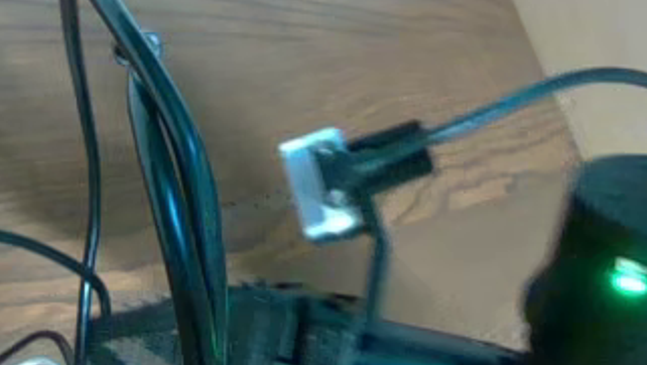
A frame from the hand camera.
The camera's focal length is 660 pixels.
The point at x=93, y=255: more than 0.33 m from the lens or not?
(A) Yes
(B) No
(A) Yes
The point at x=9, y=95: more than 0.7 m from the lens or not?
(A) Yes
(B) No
(B) No
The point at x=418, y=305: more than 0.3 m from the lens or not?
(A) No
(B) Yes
(B) Yes
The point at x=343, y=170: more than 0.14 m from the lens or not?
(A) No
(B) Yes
(B) Yes
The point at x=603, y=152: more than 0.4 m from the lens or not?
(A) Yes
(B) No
(A) Yes
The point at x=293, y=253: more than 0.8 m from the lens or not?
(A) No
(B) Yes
(A) No
